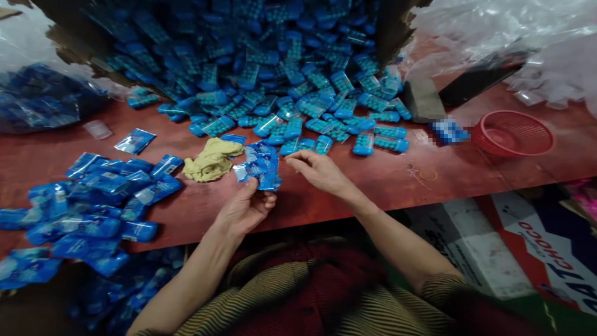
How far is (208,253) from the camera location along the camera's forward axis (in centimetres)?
26.0

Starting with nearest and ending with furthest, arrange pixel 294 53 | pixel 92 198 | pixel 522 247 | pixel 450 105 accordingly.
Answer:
pixel 92 198 → pixel 294 53 → pixel 450 105 → pixel 522 247

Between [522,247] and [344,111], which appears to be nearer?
[344,111]

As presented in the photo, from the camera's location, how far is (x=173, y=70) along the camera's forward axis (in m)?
0.362

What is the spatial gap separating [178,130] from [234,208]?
30.3 cm

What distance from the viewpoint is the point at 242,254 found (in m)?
0.400

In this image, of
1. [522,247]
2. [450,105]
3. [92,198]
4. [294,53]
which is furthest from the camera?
[522,247]

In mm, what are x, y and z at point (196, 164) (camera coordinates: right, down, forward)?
(-204, -9, 373)

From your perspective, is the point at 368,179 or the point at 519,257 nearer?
the point at 368,179

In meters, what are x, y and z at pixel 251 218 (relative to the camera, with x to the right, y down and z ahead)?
(-0.070, 0.100, 0.288)

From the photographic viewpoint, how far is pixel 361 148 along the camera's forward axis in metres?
0.407

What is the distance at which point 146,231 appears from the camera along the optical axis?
32.3cm

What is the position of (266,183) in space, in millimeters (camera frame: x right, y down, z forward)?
(-49, 32, 287)

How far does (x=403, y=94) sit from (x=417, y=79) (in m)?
0.048

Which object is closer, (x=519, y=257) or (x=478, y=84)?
(x=478, y=84)

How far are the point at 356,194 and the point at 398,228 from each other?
0.270 ft

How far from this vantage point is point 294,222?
0.354 m

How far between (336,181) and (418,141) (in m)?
0.287

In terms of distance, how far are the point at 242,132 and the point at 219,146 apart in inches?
2.78

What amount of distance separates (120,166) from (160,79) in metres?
0.250

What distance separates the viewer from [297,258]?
0.330 m

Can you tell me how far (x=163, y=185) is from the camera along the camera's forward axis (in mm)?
349

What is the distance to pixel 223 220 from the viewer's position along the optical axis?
27.0cm
